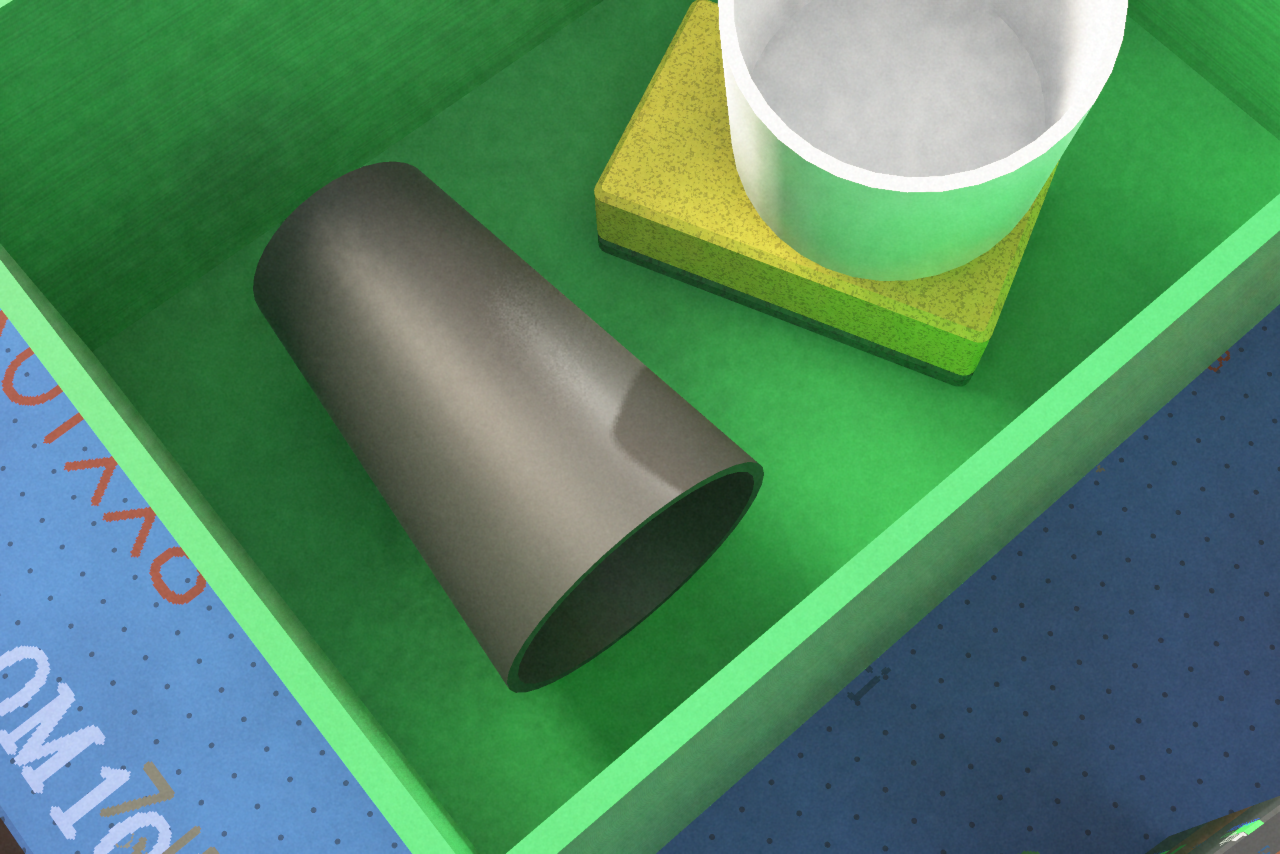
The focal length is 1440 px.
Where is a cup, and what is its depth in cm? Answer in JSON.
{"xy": [498, 421], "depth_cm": 29.8}
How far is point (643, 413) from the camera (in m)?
0.301
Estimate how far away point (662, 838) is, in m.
0.318
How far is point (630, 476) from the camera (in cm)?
29.0
